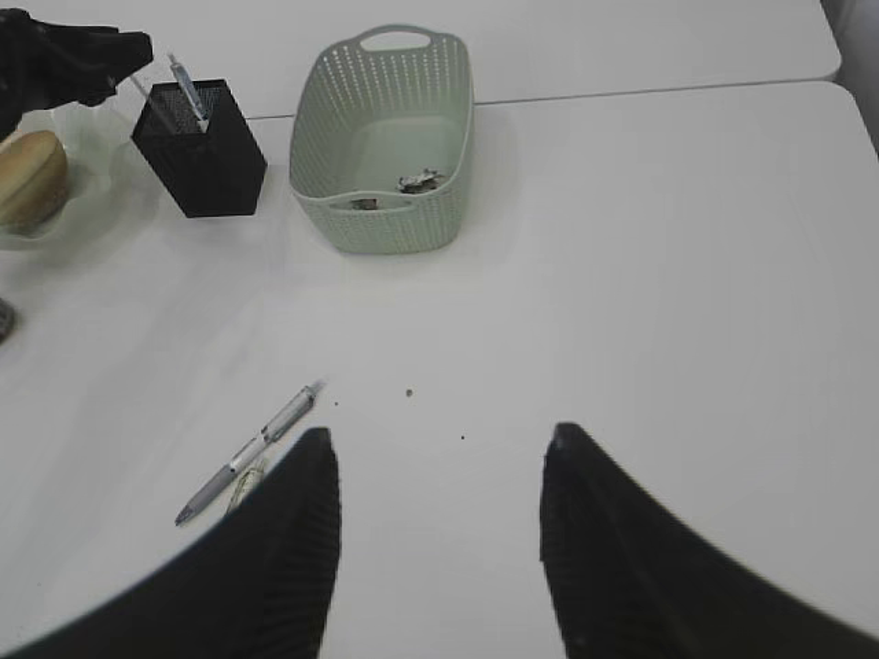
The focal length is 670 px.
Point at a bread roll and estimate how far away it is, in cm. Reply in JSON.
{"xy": [32, 161], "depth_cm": 67.8}
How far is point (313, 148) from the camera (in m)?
0.633
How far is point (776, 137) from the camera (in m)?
0.632
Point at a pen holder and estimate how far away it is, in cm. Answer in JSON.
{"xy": [212, 170], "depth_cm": 62.1}
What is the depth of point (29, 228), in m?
0.692
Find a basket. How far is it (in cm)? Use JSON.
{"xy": [386, 116], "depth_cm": 71.4}
